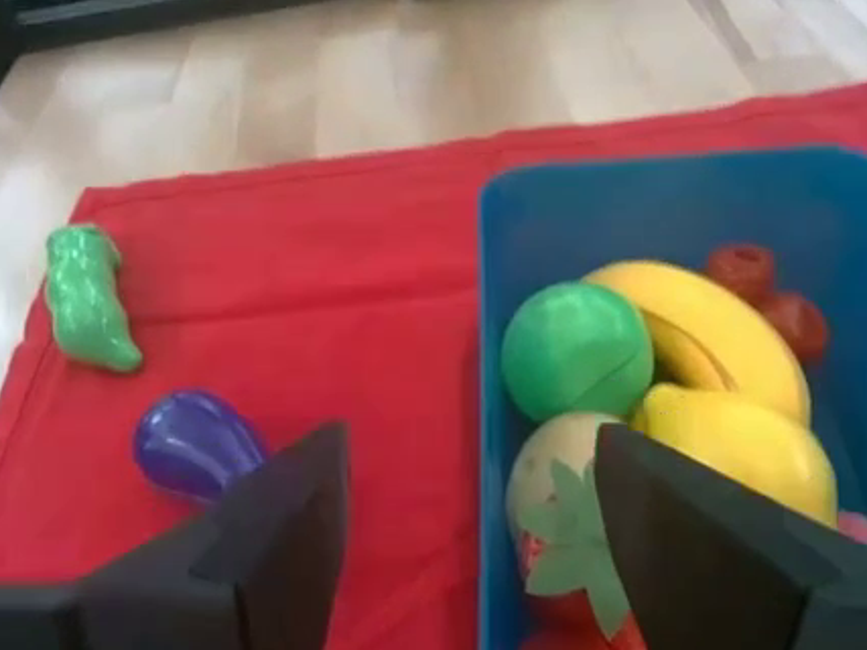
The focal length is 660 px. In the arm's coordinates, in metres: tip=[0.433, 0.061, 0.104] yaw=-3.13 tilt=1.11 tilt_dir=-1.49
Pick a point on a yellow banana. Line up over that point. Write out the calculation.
Yellow banana: at (721, 342)
Spot straight below the gripper: (494, 585)
Offset right in the image ≈ 0.078 m
Offset up in the image ≈ 0.083 m
Image right, in the arm's axes = (cos(yaw), sin(yaw)) = (cos(-3.13), sin(-3.13)) = (-1.000, -0.012)
Image up, in the arm's axes = (-sin(yaw), cos(yaw)) = (0.012, -1.000)
Move = offset right × image right + offset up × image up = 0.078 × (-1.000, -0.012) + 0.083 × (0.012, -1.000) = (-0.077, -0.084) m
Target = tip + move = (0.433, 0.061) + (-0.077, -0.084) = (0.356, -0.023) m
Distance to move = √((-0.077)² + (-0.084)²) = 0.114 m
Lined up to begin with (within 0.02 m)? 0.114 ≥ 0.02, so no
